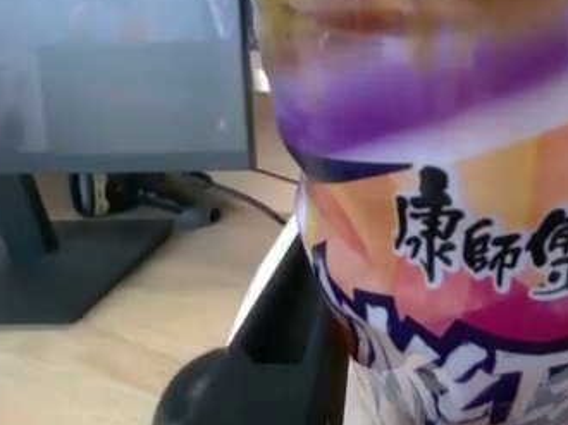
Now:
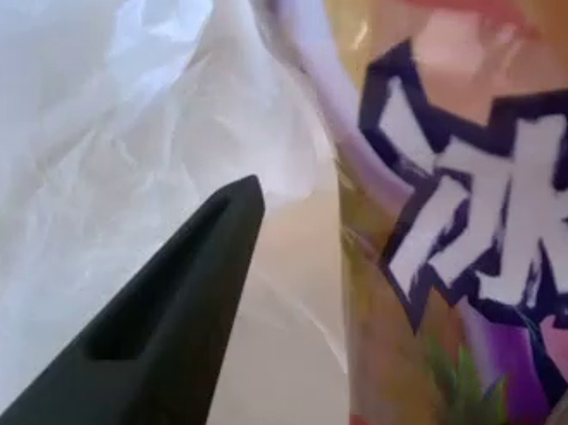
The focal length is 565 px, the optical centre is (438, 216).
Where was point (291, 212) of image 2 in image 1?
hidden
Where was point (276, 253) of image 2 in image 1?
hidden
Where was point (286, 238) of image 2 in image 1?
hidden
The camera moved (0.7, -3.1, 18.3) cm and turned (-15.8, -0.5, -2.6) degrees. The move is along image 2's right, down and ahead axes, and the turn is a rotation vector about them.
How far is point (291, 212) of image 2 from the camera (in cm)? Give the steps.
Match in image 1: hidden, so can't triangulate
Estimated depth ≈ 17.8 cm
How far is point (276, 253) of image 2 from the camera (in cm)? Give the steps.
Match in image 1: hidden, so can't triangulate
Estimated depth ≈ 17.4 cm
